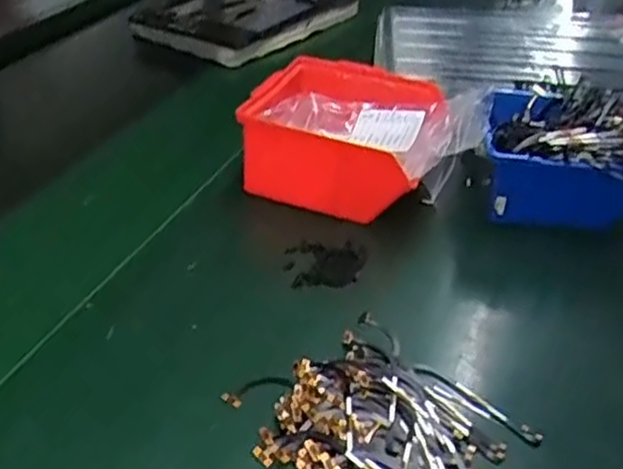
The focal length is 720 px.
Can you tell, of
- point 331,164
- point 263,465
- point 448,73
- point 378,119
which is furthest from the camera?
point 448,73

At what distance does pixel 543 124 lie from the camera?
1.667 feet

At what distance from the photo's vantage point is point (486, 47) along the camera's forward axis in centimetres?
60.3

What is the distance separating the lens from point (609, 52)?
56.2 centimetres

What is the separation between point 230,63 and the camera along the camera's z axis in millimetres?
700

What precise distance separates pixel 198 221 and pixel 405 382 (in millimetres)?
181

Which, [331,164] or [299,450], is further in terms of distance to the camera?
[331,164]

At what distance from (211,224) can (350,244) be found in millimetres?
94

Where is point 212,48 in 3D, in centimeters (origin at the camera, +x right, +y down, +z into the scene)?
(-9.5, -17.9, 69.3)

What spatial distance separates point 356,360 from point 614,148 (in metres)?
0.216

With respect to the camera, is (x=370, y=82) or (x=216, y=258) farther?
(x=370, y=82)

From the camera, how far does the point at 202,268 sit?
46.0 cm

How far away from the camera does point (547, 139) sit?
473 mm

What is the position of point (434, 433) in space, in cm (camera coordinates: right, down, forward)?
(6.0, 9.7, 35.1)

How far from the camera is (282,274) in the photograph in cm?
46.2

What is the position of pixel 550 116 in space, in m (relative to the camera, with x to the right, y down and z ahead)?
(0.167, -0.083, 0.504)

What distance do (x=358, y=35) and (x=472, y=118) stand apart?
0.238m

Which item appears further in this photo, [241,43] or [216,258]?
[241,43]

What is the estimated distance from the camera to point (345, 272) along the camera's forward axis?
1.513 ft

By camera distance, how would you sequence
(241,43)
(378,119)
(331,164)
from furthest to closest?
(241,43), (378,119), (331,164)

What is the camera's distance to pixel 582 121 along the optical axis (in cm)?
50.0

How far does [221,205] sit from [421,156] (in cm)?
13.9

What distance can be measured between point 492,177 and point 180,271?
0.707 feet
